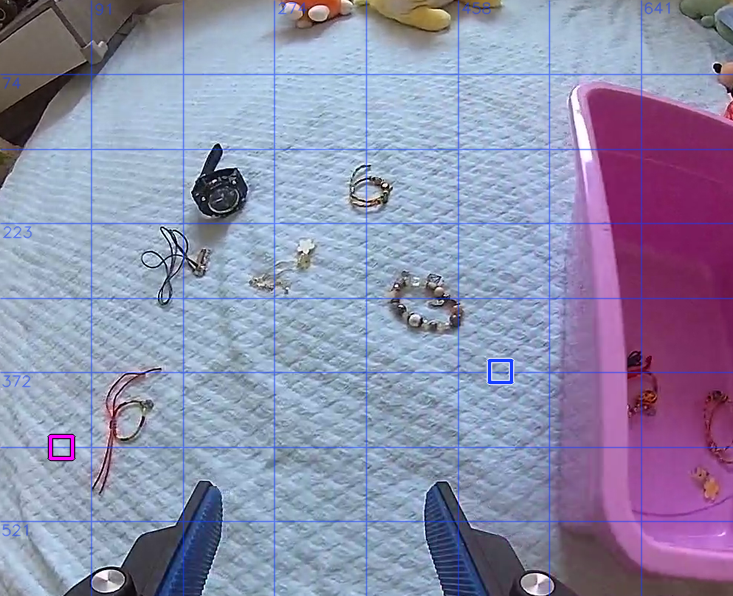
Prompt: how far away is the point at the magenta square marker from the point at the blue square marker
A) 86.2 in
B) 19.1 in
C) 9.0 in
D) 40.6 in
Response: B

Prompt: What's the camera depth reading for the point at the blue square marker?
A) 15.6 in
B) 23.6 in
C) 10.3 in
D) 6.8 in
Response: A

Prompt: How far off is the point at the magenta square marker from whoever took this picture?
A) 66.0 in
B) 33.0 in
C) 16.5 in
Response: C

